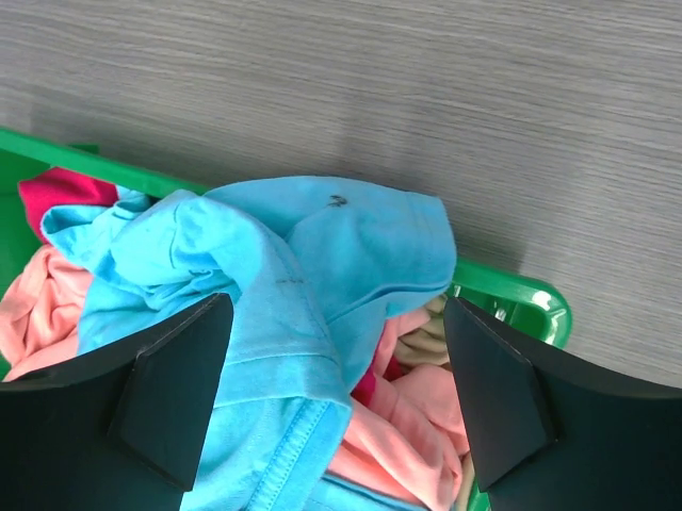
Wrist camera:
farther from camera: the spot at column 49, row 448 or the spot at column 129, row 232? Reply in plain English. Answer: Between the spot at column 49, row 448 and the spot at column 129, row 232, the more distant from the lens is the spot at column 129, row 232.
farther from camera: the spot at column 110, row 60 or the spot at column 579, row 38? Reply in plain English. Answer: Between the spot at column 110, row 60 and the spot at column 579, row 38, the more distant from the lens is the spot at column 110, row 60.
farther from camera: the spot at column 361, row 293 or the spot at column 364, row 62? Reply in plain English. Answer: Between the spot at column 361, row 293 and the spot at column 364, row 62, the more distant from the lens is the spot at column 364, row 62.
distance camera the spot at column 27, row 244
Reply in plain English. Answer: The camera is separated from the spot at column 27, row 244 by 30.8 cm.
